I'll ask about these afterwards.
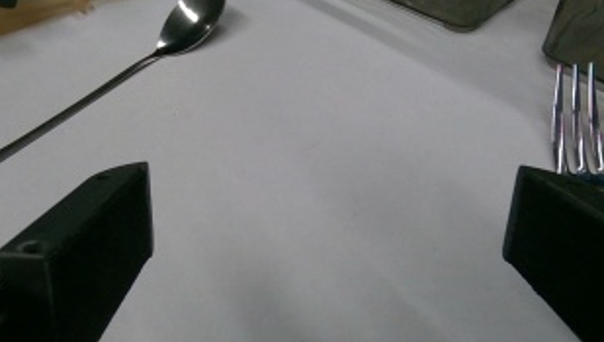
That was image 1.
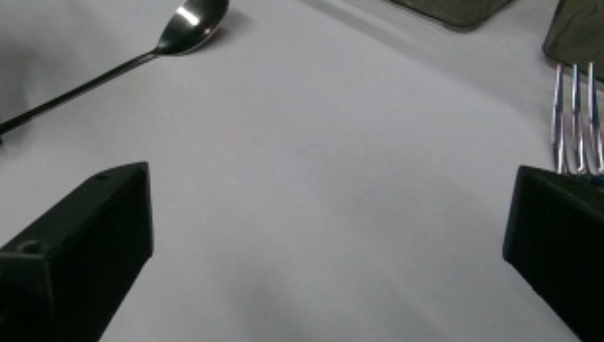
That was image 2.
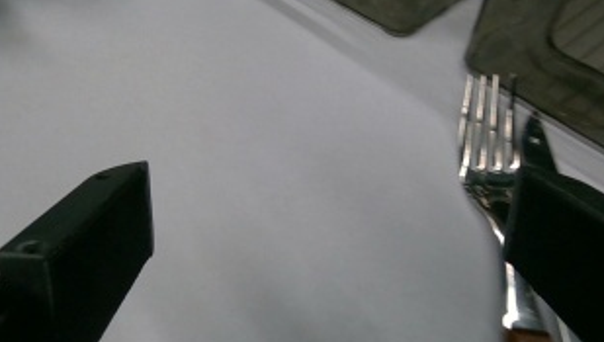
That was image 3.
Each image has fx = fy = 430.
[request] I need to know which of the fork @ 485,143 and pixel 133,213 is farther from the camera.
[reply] The fork @ 485,143
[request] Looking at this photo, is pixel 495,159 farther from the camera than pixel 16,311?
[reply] Yes
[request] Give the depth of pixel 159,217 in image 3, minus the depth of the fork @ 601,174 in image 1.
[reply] 2.4 centimeters
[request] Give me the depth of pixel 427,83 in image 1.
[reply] 19.4 centimeters
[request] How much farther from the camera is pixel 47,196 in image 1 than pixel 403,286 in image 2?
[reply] 4.3 centimeters
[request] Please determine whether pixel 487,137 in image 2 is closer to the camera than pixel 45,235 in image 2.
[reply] No
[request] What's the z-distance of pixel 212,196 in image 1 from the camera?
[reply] 17.0 centimeters
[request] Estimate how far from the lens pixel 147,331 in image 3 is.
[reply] 14.8 centimeters
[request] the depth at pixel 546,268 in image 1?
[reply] 8.6 centimeters
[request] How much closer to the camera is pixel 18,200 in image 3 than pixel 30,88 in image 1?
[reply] 5.0 centimeters
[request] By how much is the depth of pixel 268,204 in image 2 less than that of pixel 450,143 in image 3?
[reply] 2.5 centimeters
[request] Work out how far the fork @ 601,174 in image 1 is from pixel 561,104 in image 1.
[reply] 3.4 centimeters
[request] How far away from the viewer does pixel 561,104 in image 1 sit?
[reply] 17.0 centimeters
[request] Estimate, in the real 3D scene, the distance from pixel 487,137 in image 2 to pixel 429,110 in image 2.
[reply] 2.6 centimeters
